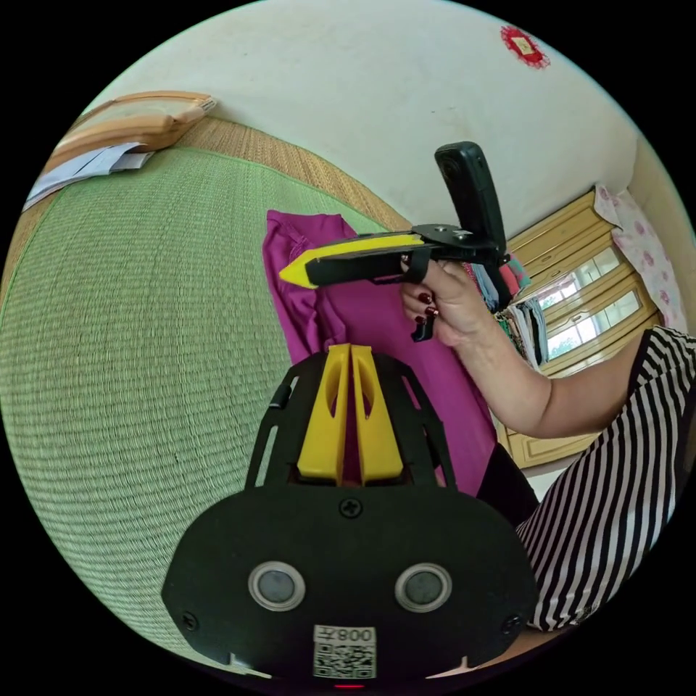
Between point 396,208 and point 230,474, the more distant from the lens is point 396,208.
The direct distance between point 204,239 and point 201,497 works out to 0.308 m.
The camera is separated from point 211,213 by 0.232 m.
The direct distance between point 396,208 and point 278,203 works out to 1.012 m.
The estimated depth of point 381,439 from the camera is 0.072 m.
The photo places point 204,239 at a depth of 0.213 m.
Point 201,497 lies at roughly 0.123 m from the camera.
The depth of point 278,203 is 0.349 m.
